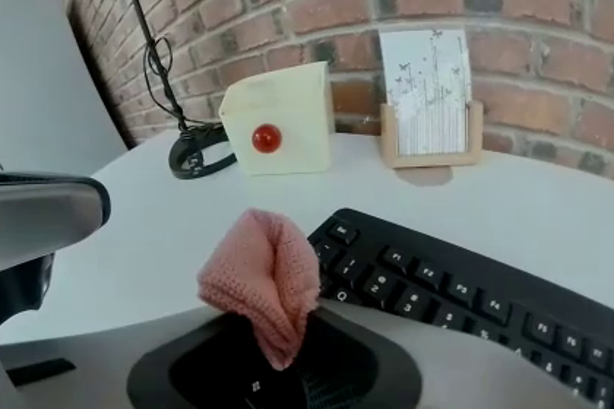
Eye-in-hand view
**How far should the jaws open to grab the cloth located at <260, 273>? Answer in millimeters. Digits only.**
51

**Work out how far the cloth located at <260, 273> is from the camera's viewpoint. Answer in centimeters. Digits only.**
9.1

